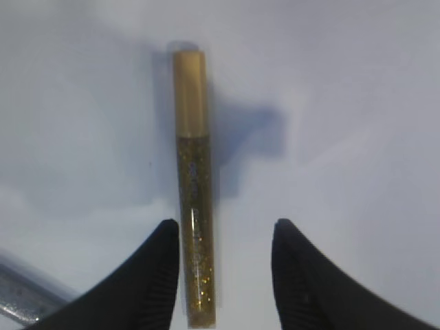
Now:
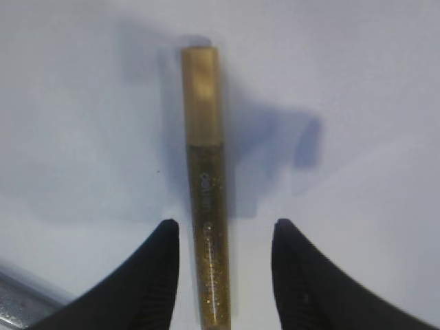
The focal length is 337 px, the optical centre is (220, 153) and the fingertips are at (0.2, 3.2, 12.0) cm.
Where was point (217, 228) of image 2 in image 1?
[202, 215]
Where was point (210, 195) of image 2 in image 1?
[197, 183]
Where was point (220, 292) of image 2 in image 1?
[205, 277]
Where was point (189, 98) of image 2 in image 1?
[179, 96]
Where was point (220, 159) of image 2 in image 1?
[206, 149]
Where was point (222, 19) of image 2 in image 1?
[208, 27]
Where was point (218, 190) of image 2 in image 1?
[205, 179]
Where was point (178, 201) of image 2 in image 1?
[167, 190]
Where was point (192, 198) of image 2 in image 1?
[181, 186]
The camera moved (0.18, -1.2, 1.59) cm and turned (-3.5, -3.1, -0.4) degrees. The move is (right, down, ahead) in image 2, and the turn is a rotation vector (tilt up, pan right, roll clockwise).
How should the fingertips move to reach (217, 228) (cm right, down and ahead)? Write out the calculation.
In image 1: (202, 215)
Lens distortion: small
Corrected for the turn = (202, 215) rotated by (3.5, 3.1, 0.4) degrees = (220, 194)
Shift in y = 194 - 228 = -34 px
Pixels from centre = 194 - 153 = 41 px
Depth = (focal length * move down - pixels from centre * move ahead) / shift = (337 * (-1.2) - 41 * 1.59) / (-34) = (-404.4 - 65.19) / (-34) = -469.59 / (-34) = 13.8 cm
Right of the camera = (x - centre x) * depth / focal length = (217 - 220) * 13.8 / 337 = -0.1 cm
Down from the camera = (y - centre y) * depth / focal length = (228 - 153) * 13.8 / 337 = 3.1 cm
Offset = (right, down, depth) - fingertips = (-0.1, 3.1, 13.8) - (0.2, 3.2, 12.0) = (-0.3, -0.1, 1.8) cm
Is that point where the fingertips would close? no
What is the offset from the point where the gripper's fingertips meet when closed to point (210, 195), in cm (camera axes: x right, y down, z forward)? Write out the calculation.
In image 1: (197, 183)
Lens distortion: small
Corrected for the turn = (197, 183) rotated by (3.5, 3.1, 0.4) degrees = (215, 162)
Shift in y = 162 - 195 = -33 px
Pixels from centre = 162 - 153 = 9 px
Depth = (focal length * move down - pixels from centre * move ahead) / shift = (337 * (-1.2) - 9 * 1.59) / (-33) = (-404.4 - 14.31) / (-33) = -418.71 / (-33) = 12.7 cm
Right of the camera = (x - centre x) * depth / focal length = (210 - 220) * 12.7 / 337 = -0.4 cm
Down from the camera = (y - centre y) * depth / focal length = (195 - 153) * 12.7 / 337 = 1.6 cm
Offset = (right, down, depth) - fingertips = (-0.4, 1.6, 12.7) - (0.2, 3.2, 12.0) = (-0.6, -1.6, 0.7) cm
Is that point where the fingertips would close? maybe
